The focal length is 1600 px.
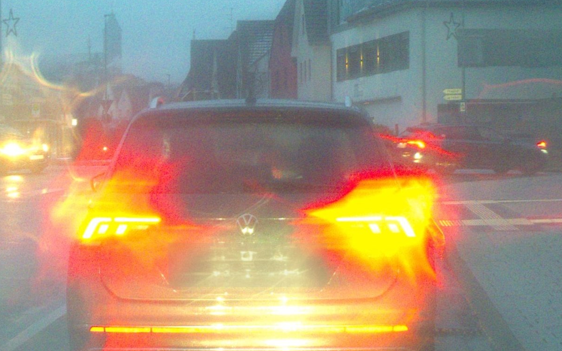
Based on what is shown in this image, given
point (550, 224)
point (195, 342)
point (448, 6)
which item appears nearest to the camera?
point (195, 342)

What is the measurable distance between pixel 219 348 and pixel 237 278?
323mm

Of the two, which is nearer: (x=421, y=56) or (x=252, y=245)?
(x=252, y=245)

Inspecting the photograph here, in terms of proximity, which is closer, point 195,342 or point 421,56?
point 195,342

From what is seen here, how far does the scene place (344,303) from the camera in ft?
23.6

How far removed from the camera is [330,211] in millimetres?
7267

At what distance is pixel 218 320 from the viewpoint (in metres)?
7.18

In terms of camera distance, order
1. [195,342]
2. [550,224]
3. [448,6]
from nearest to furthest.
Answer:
1. [195,342]
2. [550,224]
3. [448,6]

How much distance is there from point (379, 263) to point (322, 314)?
0.34 m

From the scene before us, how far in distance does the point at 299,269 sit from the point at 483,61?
66.7 meters

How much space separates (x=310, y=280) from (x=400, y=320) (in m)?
0.45

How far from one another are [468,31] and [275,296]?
66.6 m

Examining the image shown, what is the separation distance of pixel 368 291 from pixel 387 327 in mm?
181

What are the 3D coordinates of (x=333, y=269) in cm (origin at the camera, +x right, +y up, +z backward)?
(24, -42, -722)

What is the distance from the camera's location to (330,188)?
724 cm

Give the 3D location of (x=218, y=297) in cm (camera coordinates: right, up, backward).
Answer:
(-28, -54, -723)

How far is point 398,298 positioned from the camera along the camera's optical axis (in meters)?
7.21

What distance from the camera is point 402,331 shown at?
23.5ft

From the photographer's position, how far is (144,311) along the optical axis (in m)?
7.23

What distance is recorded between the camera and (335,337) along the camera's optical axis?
7.11 metres

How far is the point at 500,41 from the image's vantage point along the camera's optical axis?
73.4 m

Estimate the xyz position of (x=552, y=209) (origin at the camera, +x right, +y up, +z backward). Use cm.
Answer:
(412, -52, -2449)
